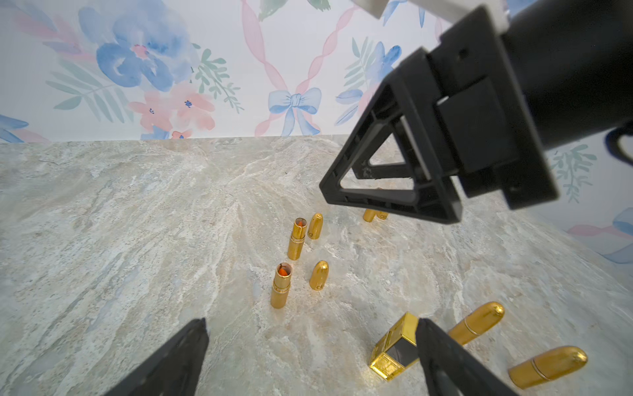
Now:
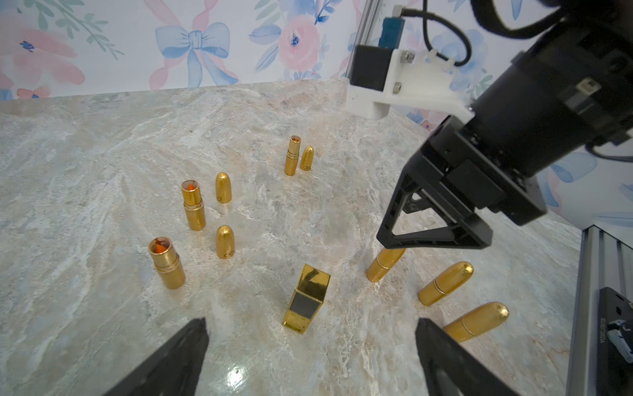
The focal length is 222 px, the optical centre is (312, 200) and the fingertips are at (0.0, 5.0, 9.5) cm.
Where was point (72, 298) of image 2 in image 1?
[207, 299]
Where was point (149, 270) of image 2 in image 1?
[258, 287]
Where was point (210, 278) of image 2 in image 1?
[304, 305]
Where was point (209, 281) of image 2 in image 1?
[304, 308]
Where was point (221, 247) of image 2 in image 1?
[315, 279]
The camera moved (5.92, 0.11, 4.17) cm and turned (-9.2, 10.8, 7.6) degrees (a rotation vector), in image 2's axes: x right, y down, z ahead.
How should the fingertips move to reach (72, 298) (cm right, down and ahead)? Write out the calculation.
Same point in image 1: (207, 299)
Lens distortion: small
Corrected for the turn = (207, 299) rotated by (9.2, -10.8, -7.6) degrees = (172, 283)
Parallax in x = 172 - 72 = 100 px
Pixels from centre = 172 - 312 = -140 px
Depth = (focal length * move right - pixels from centre * move ahead) / parallax = (222 * 5.92 - (-140) * 4.17) / 100 = (1314.24 - (-583.8)) / 100 = 1898.04 / 100 = 19.0 cm
Right of the camera: about -20.6 cm
Down from the camera: about 7.8 cm
From the fingertips = (right, down, depth) - fingertips = (-20.6, 7.8, 19.0) - (0.0, 5.0, 9.5) = (-20.6, 2.8, 9.5) cm
Would closing now pinch that exact spot? no
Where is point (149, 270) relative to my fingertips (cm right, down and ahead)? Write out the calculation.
Same point in image 1: (258, 287)
Lens distortion: small
Corrected for the turn = (258, 287) rotated by (9.2, -10.8, -7.6) degrees = (225, 261)
Parallax in x = 225 - 149 = 76 px
Pixels from centre = 225 - 312 = -87 px
Depth = (focal length * move right - pixels from centre * move ahead) / parallax = (222 * 5.92 - (-87) * 4.17) / 76 = (1314.24 - (-362.79)) / 76 = 1677.03 / 76 = 22.1 cm
Right of the camera: about -16.2 cm
Down from the camera: about 6.5 cm
From the fingertips = (right, down, depth) - fingertips = (-16.2, 6.5, 22.1) - (0.0, 5.0, 9.5) = (-16.2, 1.5, 12.6) cm
Would closing now pinch that exact spot? no
